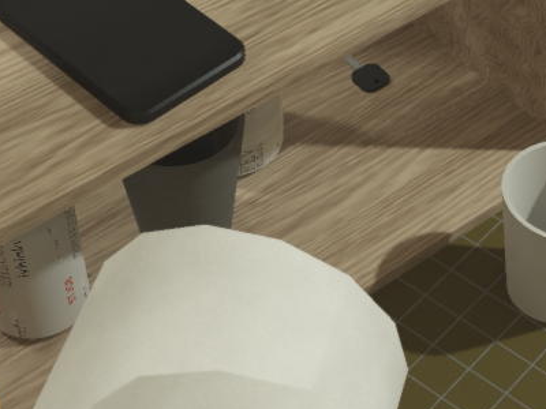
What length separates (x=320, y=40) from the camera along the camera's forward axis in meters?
0.687

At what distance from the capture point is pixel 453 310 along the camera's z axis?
2.782ft

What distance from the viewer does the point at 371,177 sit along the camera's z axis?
90.8 cm

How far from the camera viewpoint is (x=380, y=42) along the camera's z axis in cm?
99.4

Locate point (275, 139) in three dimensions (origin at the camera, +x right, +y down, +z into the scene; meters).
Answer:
(0.001, -0.041, 0.903)

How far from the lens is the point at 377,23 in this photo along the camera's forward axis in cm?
69.4

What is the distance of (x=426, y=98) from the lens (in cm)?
95.6

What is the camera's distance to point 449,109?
37.33 inches

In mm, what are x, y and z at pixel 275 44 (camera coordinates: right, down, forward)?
(1, -77, 685)

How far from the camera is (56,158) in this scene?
0.637 metres

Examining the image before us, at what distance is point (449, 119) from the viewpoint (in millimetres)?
942

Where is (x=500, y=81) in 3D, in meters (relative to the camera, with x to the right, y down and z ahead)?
(0.153, -0.083, 0.953)
